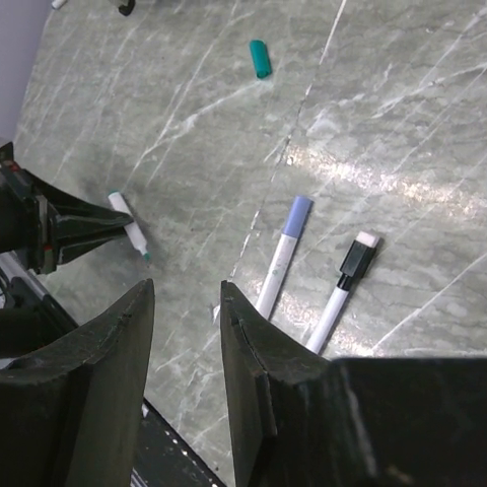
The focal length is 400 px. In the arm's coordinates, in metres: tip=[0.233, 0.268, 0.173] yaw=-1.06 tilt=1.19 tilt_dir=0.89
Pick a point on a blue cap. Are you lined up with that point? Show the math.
Blue cap: pixel (298, 213)
Where the gripper would land if lowered vertically: (355, 299)
Gap right in the picture ~ -0.033 m
Gap up in the picture ~ 0.062 m
Picture right, in the arm's axes = (cos(yaw), sin(yaw)) = (cos(-1.06), sin(-1.06)) = (0.489, -0.872)
Picture up, in the arm's axes = (-sin(yaw), cos(yaw)) = (0.872, 0.489)
Move = gap right * picture right + gap up * picture up = -0.033 * (0.489, -0.872) + 0.062 * (0.872, 0.489) = (0.038, 0.059) m
Goal = tip + move = (0.233, 0.268) + (0.038, 0.059) = (0.271, 0.327) m
Distance to move = sqrt(0.038**2 + 0.059**2) = 0.070 m
Lined up (within 0.02 m)? 0.070 >= 0.02, so no
